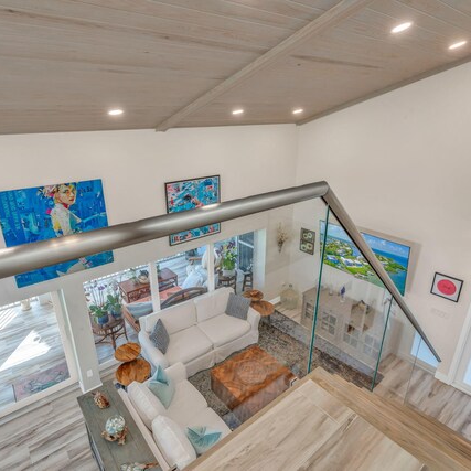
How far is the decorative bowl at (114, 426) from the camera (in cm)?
315.0
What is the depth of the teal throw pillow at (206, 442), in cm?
316.9
